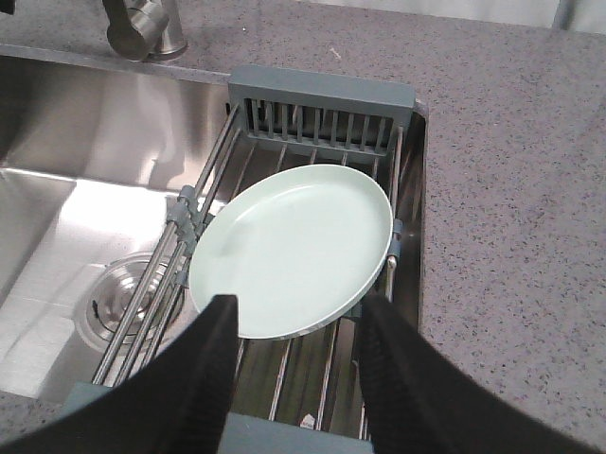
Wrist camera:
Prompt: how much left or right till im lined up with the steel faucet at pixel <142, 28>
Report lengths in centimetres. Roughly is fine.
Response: left by 14 centimetres

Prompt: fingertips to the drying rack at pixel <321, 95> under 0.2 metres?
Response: nope

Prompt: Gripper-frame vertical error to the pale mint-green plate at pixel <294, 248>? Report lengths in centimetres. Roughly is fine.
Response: down by 10 centimetres

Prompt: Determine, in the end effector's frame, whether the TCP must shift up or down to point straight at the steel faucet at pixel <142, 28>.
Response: up

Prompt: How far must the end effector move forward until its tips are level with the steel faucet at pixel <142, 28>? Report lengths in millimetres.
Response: 358 millimetres

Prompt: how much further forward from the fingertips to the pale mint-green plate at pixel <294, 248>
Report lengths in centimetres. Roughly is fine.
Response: 24 centimetres

